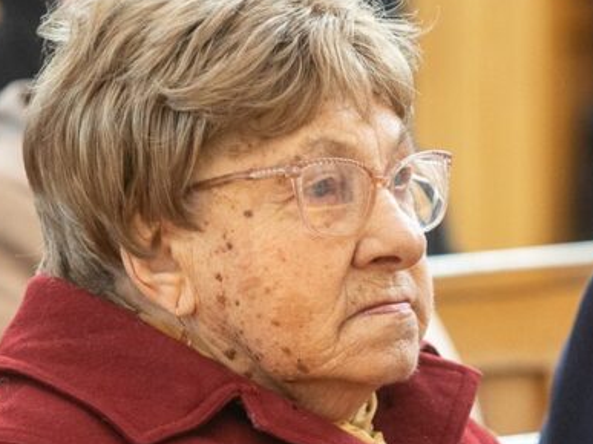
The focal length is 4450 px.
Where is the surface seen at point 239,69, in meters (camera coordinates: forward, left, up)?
(4.29, 0.05, 0.15)

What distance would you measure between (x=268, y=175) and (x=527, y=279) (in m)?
2.89

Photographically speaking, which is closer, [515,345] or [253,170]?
[253,170]

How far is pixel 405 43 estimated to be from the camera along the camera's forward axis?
4.66m

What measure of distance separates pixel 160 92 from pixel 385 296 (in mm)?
338

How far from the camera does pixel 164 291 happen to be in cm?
444

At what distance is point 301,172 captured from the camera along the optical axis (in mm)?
4345

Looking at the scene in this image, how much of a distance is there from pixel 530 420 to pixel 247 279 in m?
3.17

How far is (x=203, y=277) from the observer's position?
14.4 ft

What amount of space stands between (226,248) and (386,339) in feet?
0.61

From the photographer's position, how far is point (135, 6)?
4.38 m

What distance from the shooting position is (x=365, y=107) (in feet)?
14.6

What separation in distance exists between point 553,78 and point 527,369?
476cm

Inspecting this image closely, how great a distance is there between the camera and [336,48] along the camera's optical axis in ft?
14.4

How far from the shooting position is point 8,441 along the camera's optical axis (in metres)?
4.12

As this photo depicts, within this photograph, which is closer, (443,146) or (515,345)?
(515,345)

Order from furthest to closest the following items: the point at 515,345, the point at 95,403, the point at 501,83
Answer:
1. the point at 501,83
2. the point at 515,345
3. the point at 95,403

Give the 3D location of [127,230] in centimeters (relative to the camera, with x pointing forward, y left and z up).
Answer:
(440, 17, -1)

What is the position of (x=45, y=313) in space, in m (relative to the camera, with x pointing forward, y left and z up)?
(4.43, 0.25, -0.09)

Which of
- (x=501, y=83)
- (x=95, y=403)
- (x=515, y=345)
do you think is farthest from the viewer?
(x=501, y=83)

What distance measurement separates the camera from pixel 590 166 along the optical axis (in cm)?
1214

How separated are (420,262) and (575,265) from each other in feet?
9.02

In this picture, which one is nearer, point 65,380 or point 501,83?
point 65,380
